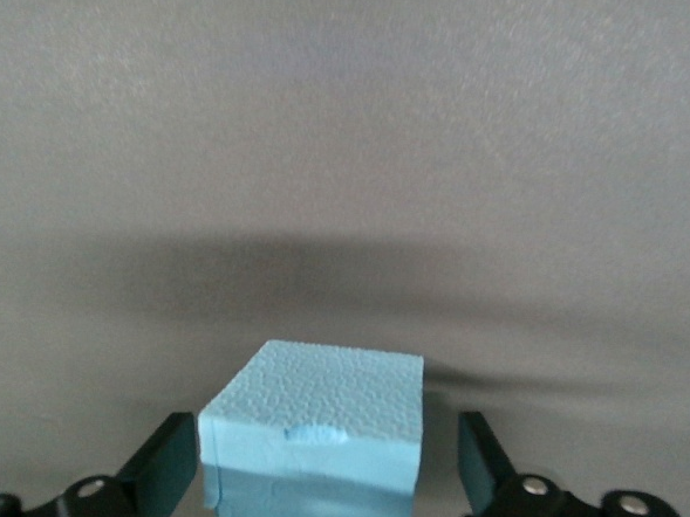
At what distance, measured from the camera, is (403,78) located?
0.150 metres

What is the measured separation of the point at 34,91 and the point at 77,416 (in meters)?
0.130

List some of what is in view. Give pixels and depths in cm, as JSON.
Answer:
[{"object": "blue cube", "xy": [312, 436], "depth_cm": 11.4}]

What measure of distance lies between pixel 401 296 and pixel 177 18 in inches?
4.86

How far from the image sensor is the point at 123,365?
7.14 inches

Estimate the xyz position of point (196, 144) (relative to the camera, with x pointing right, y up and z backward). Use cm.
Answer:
(-5.3, 4.1, -16.2)

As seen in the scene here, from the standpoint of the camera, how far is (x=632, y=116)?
5.63 inches

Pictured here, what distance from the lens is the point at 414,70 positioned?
14.9 cm

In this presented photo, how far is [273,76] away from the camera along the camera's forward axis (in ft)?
0.509

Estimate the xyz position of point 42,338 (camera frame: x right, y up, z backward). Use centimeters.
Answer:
(-12.4, -3.3, -18.4)

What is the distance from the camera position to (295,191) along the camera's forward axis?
0.161 m

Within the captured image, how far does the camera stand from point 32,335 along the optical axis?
184mm

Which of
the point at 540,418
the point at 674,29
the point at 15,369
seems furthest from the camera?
the point at 15,369

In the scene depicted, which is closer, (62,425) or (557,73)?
(557,73)

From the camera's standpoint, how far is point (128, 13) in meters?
0.158

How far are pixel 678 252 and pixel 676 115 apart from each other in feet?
0.144

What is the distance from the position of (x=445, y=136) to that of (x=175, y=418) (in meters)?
0.127
